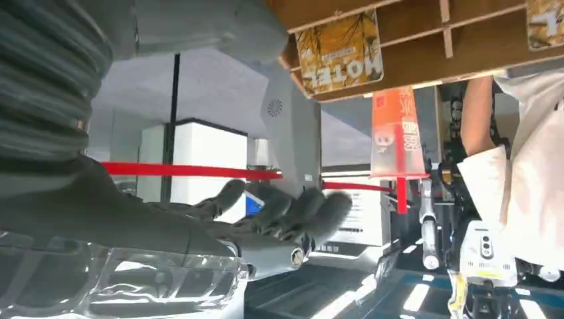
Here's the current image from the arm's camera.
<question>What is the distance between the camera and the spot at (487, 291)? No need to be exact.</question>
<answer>roughly 172cm</answer>
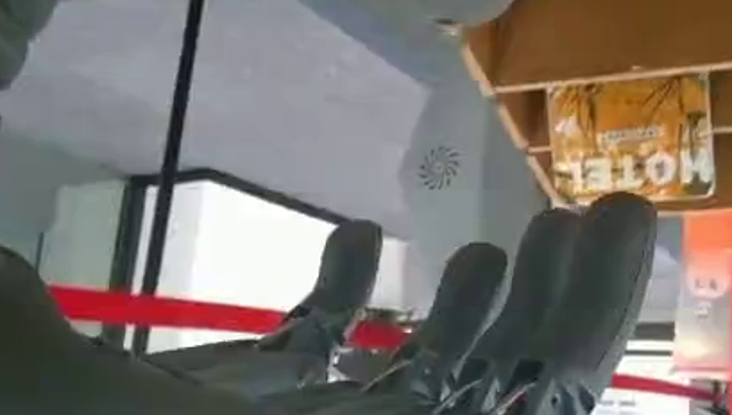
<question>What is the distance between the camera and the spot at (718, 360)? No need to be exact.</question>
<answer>roughly 47cm</answer>
